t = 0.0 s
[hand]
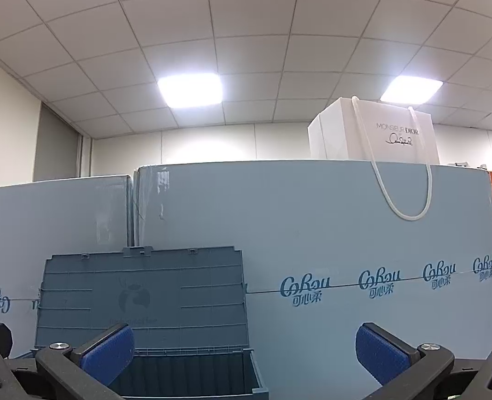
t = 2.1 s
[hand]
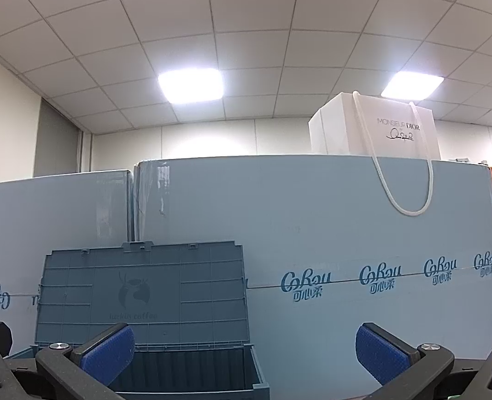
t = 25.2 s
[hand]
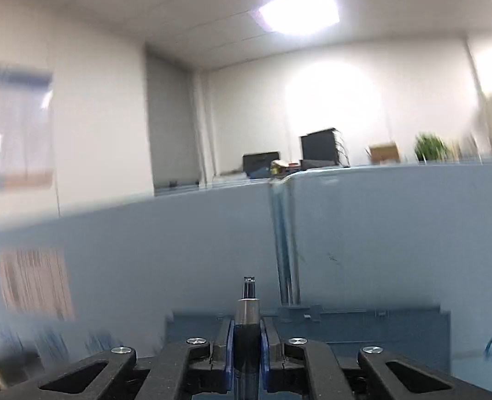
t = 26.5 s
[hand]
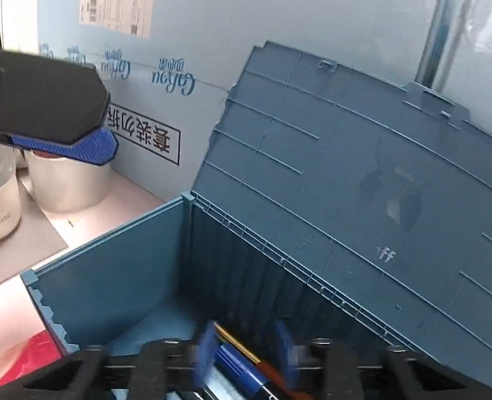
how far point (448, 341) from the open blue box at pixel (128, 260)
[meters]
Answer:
0.17 m
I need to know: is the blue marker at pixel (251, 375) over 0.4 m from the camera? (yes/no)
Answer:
no
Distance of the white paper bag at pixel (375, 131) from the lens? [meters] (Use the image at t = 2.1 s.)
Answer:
0.40 m
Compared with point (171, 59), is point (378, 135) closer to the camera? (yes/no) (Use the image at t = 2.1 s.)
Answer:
yes
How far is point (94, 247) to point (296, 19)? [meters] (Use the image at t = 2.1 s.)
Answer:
2.51 m
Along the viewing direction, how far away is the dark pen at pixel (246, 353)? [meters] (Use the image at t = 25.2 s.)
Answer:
0.10 m
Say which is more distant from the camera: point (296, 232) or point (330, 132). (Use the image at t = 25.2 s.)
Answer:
point (330, 132)
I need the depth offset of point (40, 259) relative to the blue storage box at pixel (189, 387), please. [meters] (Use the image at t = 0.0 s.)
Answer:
0.08 m
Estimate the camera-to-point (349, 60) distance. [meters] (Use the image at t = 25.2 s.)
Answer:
3.56 m
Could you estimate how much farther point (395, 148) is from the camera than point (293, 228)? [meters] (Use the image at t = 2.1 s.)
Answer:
0.06 m
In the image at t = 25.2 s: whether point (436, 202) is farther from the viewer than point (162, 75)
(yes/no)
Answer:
no
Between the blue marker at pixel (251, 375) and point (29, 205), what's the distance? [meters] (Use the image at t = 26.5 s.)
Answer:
0.28 m
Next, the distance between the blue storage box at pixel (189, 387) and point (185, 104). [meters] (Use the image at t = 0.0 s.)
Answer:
3.62 m
